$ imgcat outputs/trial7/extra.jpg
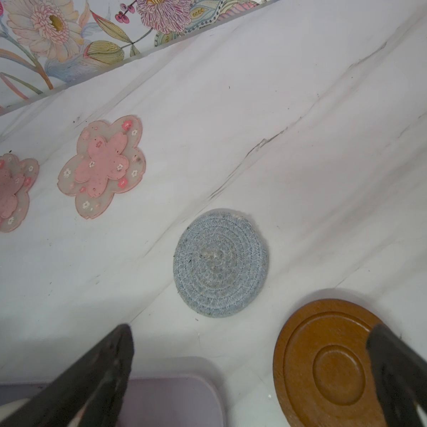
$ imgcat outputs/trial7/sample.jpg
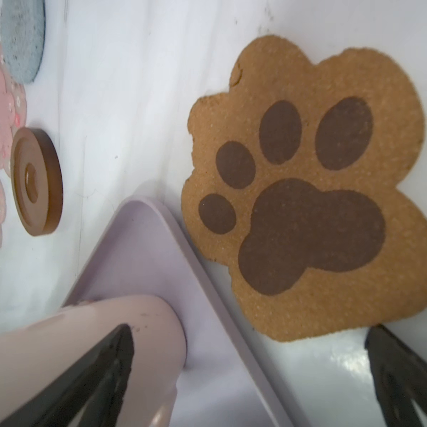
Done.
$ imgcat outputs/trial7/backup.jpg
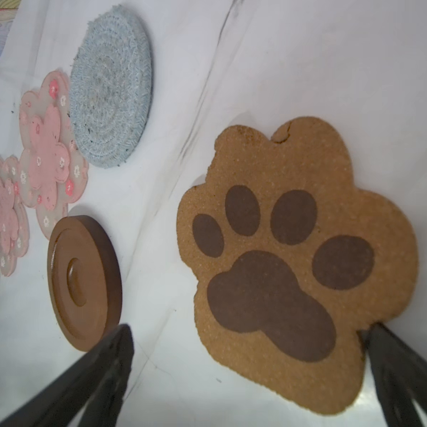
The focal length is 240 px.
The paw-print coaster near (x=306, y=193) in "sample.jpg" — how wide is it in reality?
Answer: About 11.2 cm across.
